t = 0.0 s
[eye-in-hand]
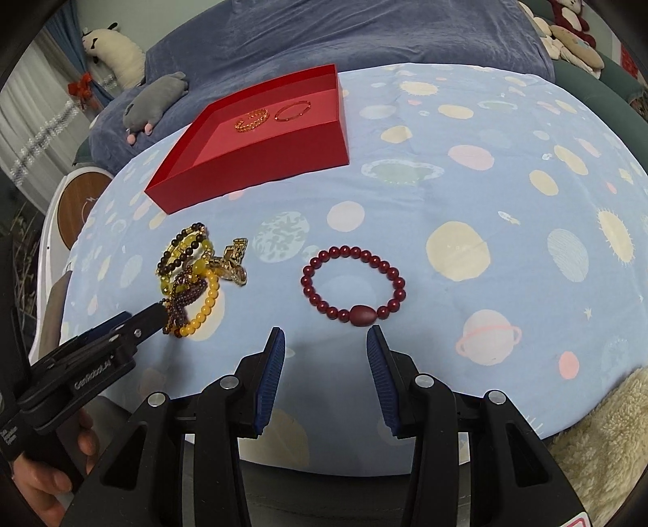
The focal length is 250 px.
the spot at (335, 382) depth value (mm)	136
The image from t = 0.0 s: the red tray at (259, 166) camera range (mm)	222
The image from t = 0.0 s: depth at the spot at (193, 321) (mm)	179
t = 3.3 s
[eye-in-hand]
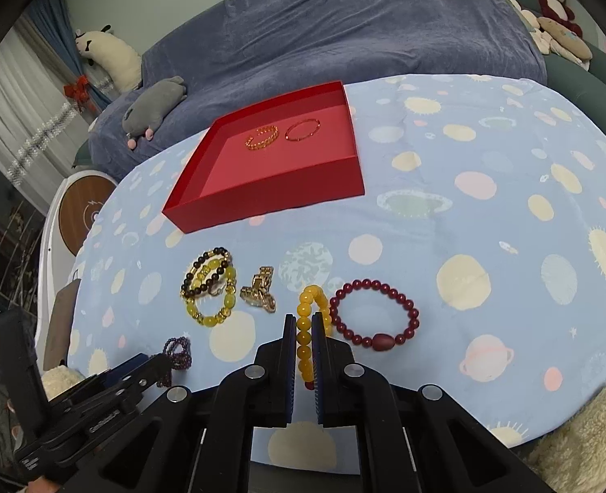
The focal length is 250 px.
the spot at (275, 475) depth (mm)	127
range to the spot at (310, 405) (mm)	154
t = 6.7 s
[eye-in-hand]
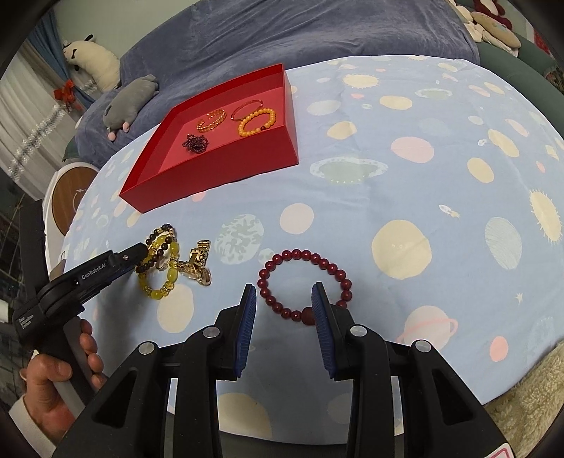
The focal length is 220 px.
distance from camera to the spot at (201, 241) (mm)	202
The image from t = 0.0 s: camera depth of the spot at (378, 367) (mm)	97
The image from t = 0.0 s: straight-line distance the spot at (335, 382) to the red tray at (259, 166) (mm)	199
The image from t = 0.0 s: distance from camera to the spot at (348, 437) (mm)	119
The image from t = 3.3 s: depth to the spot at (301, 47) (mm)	910
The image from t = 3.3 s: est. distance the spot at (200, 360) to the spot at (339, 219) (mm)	189
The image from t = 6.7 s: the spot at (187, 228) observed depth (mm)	223
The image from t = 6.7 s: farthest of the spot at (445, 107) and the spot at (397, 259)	spot at (445, 107)
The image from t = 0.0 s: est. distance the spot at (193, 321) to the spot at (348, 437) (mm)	143
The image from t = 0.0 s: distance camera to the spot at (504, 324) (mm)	123
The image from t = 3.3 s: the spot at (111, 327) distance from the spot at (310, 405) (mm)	306
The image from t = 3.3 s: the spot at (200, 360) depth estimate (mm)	203
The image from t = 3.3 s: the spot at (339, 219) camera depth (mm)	240
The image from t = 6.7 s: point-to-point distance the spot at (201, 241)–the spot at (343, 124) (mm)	205
